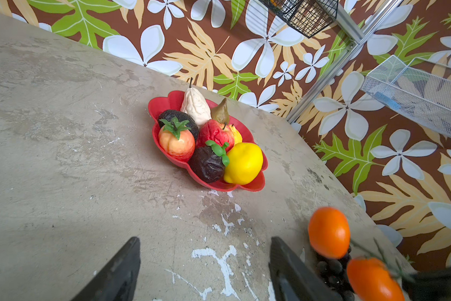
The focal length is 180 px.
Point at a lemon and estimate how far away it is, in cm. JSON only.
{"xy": [243, 169], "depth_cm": 30.1}
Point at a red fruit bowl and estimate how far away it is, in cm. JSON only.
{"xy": [159, 104], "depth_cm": 33.6}
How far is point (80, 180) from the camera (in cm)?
22.3
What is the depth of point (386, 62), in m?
0.566
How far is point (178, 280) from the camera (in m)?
0.202
